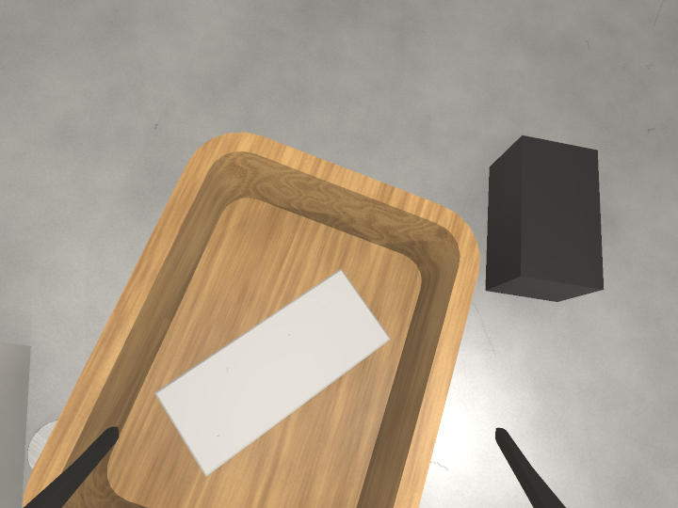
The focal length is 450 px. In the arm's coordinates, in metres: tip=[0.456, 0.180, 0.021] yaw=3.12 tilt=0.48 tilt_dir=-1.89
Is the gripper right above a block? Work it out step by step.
Block: pixel (270, 371)
Where the gripper would land: (294, 414)
Error right in the picture ≈ -0.010 m
Error up in the picture ≈ 0.017 m
Picture right, in the arm's axes = (cos(yaw), sin(yaw)) = (cos(3.12), sin(3.12)) = (-1.000, 0.022)
Picture up, in the arm's axes = (-sin(yaw), cos(yaw)) = (-0.022, -1.000)
Move = error right × picture right + error up × picture up = -0.010 × (-1.000, 0.022) + 0.017 × (-0.022, -1.000) = (0.010, -0.017) m
Goal = tip + move = (0.456, 0.180) + (0.010, -0.017) = (0.466, 0.163) m
Length of the move = √(0.010² + (-0.017)²) = 0.01972 m
Lined up (within 0.02 m)? 0.01972 < 0.02, so yes
